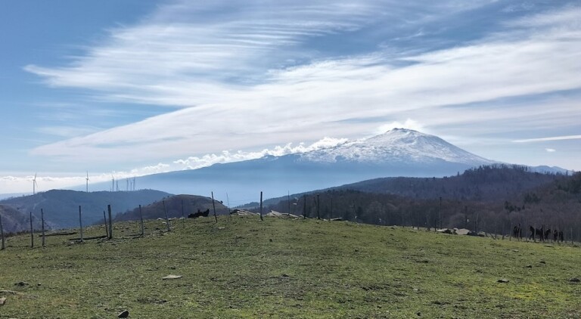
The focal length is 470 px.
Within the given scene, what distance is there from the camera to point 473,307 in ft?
48.9

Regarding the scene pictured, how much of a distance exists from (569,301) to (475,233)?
1681 inches

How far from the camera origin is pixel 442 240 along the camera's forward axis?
125 feet

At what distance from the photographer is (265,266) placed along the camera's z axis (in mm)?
21656

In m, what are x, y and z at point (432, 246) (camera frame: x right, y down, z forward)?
(9.93, 6.06, 32.72)

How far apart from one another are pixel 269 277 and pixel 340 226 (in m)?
23.9

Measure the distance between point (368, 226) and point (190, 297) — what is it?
33084 millimetres

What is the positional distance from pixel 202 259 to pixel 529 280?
15.6m

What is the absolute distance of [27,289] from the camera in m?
18.0

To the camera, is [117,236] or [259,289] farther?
[117,236]

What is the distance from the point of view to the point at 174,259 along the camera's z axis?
2500 centimetres

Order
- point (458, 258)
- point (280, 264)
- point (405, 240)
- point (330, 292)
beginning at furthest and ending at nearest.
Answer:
point (405, 240) > point (458, 258) > point (280, 264) > point (330, 292)

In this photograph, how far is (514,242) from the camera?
139 ft

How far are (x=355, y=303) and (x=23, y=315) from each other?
10025mm

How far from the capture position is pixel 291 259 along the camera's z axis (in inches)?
926

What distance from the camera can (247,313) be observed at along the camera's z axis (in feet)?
45.3

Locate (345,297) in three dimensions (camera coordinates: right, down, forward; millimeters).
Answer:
(1866, 4697, 15906)

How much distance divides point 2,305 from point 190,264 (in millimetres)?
9435

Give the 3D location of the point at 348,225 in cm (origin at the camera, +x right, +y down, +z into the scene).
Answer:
(551, 630, 4453)

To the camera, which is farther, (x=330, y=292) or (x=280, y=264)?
(x=280, y=264)

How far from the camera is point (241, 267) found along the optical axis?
71.5ft

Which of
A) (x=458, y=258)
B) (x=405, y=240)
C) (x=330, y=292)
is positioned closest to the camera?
(x=330, y=292)
